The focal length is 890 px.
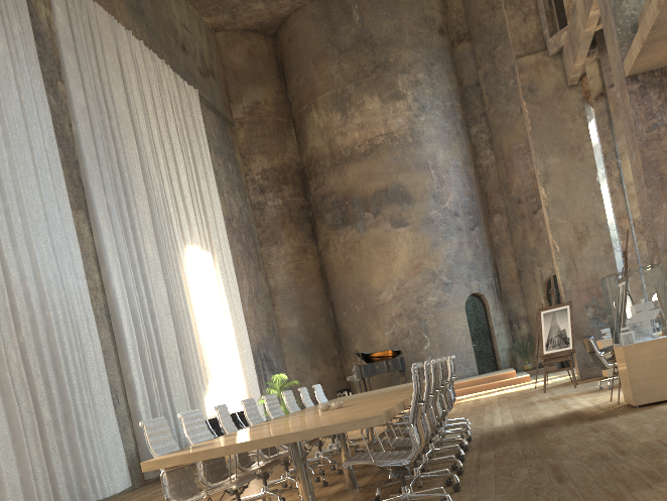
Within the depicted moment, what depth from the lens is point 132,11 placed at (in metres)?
19.7

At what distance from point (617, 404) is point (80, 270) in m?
7.86

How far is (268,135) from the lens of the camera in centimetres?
2700

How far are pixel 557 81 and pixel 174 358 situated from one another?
923 centimetres

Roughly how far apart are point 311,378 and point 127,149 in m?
11.1

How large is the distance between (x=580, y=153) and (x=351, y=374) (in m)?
10.7

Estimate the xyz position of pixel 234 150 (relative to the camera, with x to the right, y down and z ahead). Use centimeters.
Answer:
(-281, -275, 2578)

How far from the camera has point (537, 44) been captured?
61.3 feet

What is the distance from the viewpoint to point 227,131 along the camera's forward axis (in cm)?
2552

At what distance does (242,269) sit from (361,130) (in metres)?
5.41

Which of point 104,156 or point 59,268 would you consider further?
point 104,156

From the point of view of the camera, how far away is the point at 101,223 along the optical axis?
14544 millimetres

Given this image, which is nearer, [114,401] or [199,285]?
[114,401]

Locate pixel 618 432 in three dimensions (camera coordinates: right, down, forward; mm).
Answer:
(2637, 1676, 8149)

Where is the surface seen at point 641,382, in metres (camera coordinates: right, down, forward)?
(3.47, 1.49, 10.05)

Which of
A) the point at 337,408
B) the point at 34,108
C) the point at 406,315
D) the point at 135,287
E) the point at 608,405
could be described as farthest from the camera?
the point at 406,315

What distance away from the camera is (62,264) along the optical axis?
12777mm

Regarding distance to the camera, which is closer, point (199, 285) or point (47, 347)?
point (47, 347)

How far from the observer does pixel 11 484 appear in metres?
9.84

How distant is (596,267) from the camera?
17904 millimetres

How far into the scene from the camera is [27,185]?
12369 mm

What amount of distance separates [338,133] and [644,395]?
17.1 m

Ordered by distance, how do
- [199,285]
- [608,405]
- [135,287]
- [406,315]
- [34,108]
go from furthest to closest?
[406,315] → [199,285] → [135,287] → [34,108] → [608,405]
